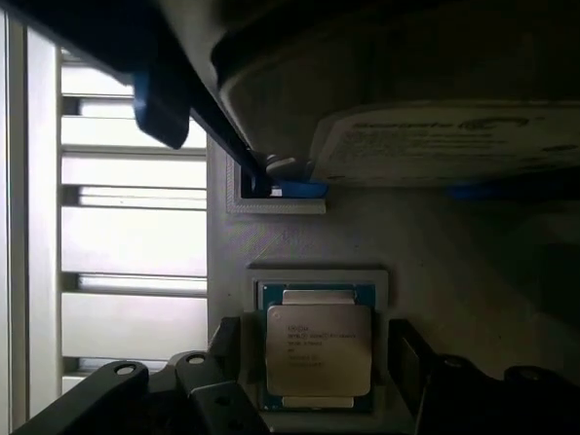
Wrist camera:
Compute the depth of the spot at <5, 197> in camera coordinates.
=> 16.7 cm
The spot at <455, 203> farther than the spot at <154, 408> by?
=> 6.8 cm
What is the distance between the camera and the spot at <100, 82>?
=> 16.7 cm
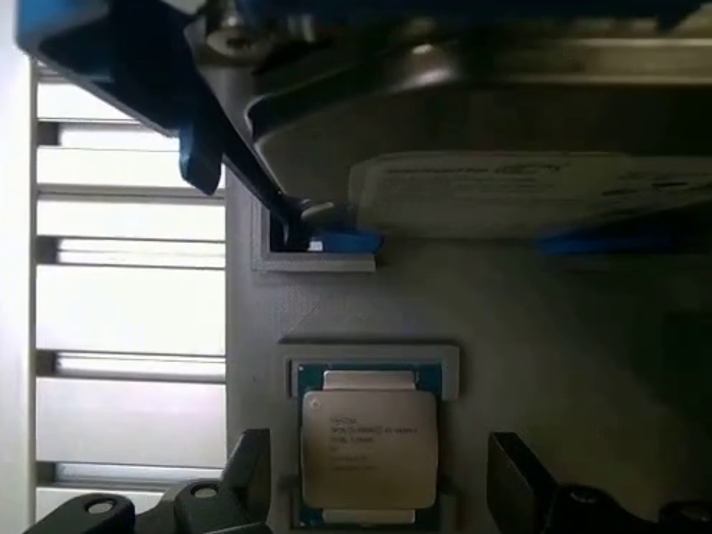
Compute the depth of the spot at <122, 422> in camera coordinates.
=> 19.1 cm
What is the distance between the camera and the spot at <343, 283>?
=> 18.4 cm
